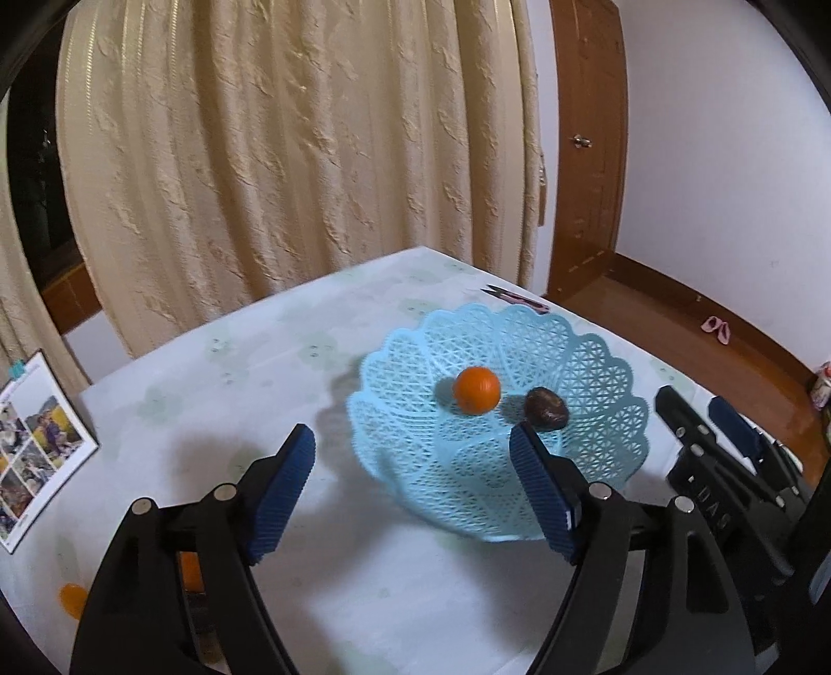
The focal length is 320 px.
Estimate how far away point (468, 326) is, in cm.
29.3
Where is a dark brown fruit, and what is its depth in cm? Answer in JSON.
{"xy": [546, 411], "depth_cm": 22.5}
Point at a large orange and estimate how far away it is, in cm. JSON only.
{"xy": [477, 390], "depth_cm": 23.7}
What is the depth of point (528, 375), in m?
0.277
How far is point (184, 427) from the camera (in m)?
0.262
